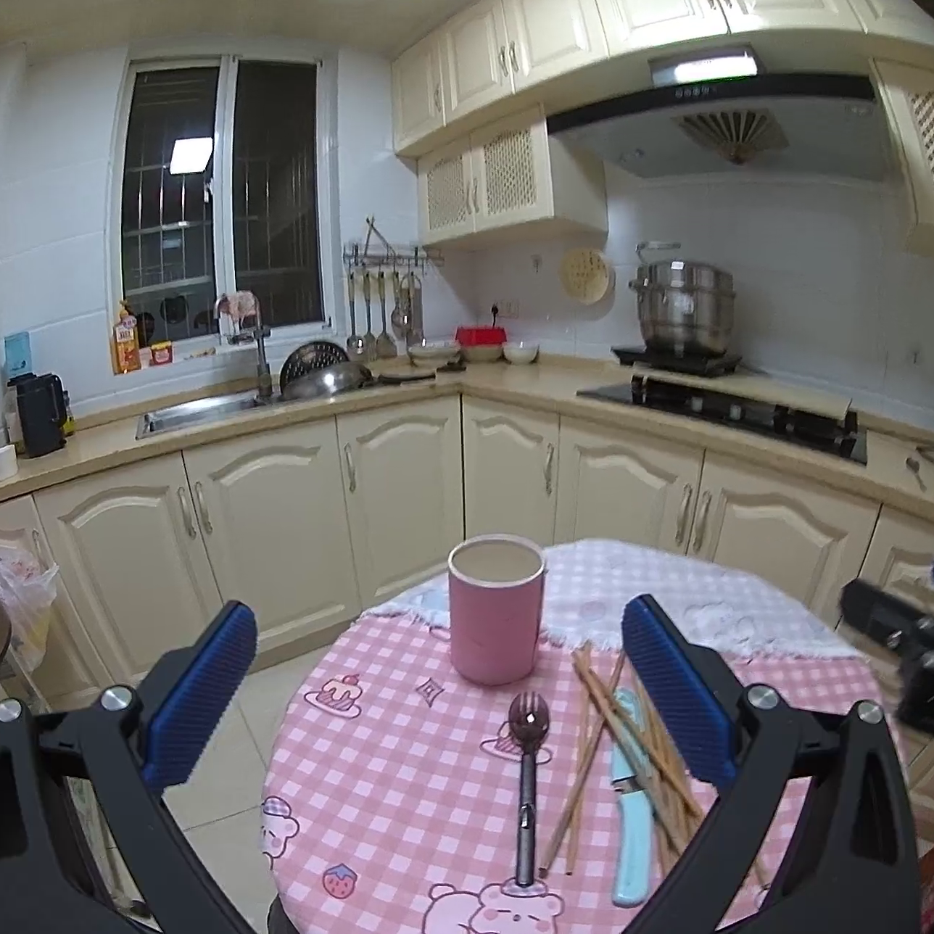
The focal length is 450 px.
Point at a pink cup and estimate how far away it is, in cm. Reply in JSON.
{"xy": [496, 610], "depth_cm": 33.0}
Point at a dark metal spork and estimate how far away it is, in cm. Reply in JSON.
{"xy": [526, 774], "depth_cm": 26.5}
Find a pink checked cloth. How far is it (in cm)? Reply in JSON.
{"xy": [390, 774], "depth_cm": 27.2}
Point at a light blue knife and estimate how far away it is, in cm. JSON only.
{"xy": [631, 811], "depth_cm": 21.7}
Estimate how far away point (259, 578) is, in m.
1.164
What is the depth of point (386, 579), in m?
1.447
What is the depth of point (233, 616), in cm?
10.2
